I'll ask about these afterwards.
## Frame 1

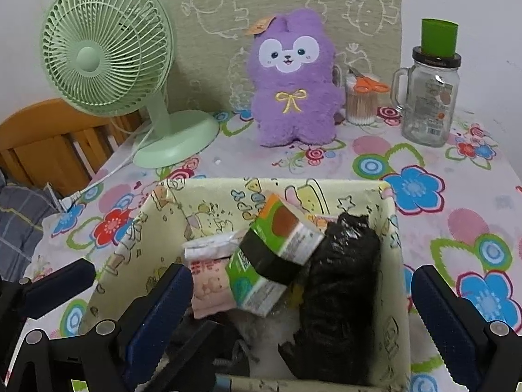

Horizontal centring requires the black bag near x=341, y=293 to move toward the left.
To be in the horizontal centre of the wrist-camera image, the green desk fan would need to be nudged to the right.
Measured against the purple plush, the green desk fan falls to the left in the image.
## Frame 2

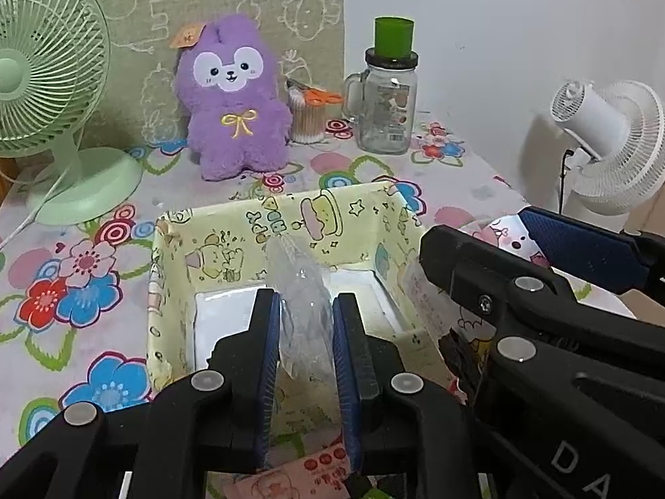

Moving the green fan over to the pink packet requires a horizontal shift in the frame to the right.
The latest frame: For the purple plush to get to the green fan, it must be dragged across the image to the left.
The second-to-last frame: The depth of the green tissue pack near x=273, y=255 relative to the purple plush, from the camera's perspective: closer.
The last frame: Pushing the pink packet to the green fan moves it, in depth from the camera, farther
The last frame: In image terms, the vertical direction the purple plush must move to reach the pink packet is down.
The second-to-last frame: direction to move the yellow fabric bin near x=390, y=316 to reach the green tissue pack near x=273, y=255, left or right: left
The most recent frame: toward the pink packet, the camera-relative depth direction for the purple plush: closer
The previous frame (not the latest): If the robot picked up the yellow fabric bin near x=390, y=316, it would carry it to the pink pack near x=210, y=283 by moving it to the left in the frame.
